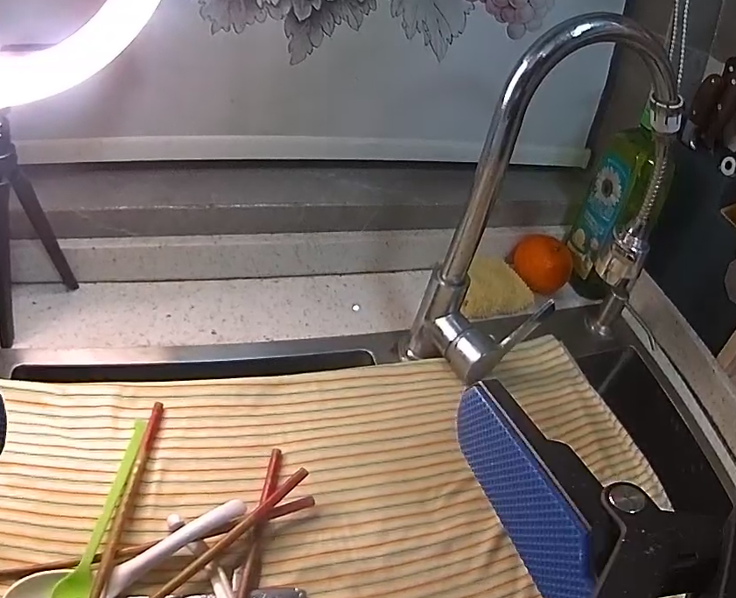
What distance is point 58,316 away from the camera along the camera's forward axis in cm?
46.0

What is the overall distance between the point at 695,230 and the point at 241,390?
0.58 meters

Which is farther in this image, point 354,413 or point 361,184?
point 361,184

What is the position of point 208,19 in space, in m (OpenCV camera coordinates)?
(-0.139, -0.258, 0.436)

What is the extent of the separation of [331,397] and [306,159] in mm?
293

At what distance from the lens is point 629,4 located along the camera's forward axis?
0.58 m

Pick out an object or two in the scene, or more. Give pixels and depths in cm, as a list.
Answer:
- striped cloth (418, 487): 38.0 cm

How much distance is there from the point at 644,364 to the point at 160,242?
1.865 ft

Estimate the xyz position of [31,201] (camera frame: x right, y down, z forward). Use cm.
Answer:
(-28.6, -7.9, 39.1)

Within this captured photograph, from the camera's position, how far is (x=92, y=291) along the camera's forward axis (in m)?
0.49

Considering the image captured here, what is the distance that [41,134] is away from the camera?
1.458 ft

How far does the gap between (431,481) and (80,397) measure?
26.9cm

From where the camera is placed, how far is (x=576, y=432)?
44.4 cm

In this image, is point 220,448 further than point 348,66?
No

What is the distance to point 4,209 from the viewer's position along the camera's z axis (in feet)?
1.18

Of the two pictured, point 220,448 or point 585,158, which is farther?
point 585,158

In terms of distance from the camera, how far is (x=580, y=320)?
2.058 feet

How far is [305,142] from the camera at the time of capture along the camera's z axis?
1.827 ft
